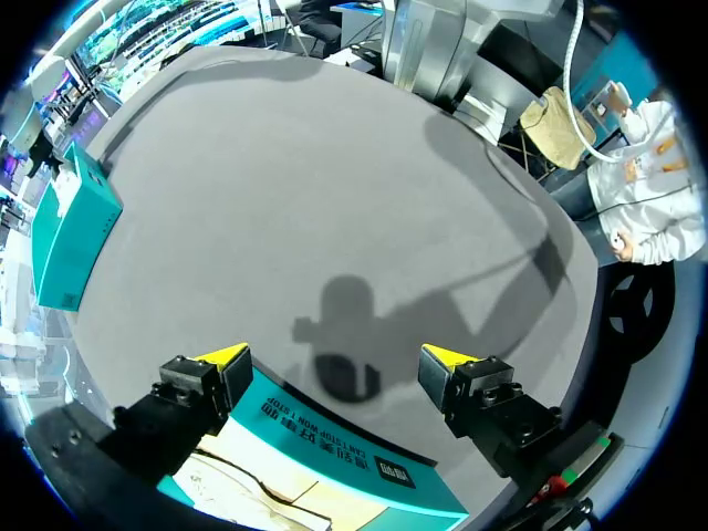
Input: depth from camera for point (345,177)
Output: 35.6 cm or so.
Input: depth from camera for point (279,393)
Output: 25.6 cm or so.
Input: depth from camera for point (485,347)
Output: 30.7 cm or so.
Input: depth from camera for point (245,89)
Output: 40.5 cm or so.
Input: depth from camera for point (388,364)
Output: 29.7 cm or so.
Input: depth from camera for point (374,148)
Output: 37.2 cm or so.
